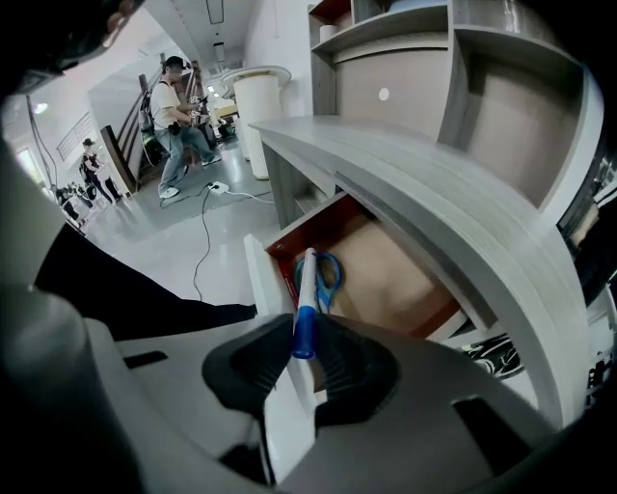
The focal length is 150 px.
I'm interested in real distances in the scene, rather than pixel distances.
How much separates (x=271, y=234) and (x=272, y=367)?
3.335 ft

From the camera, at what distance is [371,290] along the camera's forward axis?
0.172m

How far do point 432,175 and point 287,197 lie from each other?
2.798 feet

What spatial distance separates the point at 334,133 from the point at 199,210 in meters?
1.024

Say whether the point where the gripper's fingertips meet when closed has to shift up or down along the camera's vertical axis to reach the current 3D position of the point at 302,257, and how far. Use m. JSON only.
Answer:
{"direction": "up", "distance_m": 0.033}

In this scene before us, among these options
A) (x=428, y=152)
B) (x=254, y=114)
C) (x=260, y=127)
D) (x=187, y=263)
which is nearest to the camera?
(x=428, y=152)

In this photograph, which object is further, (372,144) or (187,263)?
(187,263)

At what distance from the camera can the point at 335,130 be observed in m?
0.177

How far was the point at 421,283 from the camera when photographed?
145 mm

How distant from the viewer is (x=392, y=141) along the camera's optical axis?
0.139 meters

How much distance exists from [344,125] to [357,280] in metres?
0.279

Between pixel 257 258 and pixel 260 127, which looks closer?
pixel 257 258

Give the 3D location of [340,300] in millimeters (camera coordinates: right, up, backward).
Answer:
(45, -74, -185)

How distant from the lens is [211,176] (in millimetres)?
1269

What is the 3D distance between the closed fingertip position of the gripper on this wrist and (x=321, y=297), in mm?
88

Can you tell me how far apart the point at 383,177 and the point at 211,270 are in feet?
3.678

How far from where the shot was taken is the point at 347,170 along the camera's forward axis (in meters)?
0.088

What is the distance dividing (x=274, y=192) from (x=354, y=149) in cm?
77.5

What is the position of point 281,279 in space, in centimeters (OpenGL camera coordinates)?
(-3.7, -4.8, -19.7)

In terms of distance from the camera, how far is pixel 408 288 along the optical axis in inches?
5.97

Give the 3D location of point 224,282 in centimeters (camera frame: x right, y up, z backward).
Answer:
(-53.9, -24.1, -85.1)

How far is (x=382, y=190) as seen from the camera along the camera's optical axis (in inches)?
2.69

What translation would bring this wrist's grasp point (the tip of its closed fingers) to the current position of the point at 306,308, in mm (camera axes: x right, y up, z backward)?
(6, -2, -14)

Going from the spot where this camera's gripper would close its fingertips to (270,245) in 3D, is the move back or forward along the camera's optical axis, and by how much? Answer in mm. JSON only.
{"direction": "forward", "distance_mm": 91}

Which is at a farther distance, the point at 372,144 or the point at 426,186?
the point at 372,144

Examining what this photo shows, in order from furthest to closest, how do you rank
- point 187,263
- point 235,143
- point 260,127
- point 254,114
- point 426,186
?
point 235,143 → point 187,263 → point 254,114 → point 260,127 → point 426,186

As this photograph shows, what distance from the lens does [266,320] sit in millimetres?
93
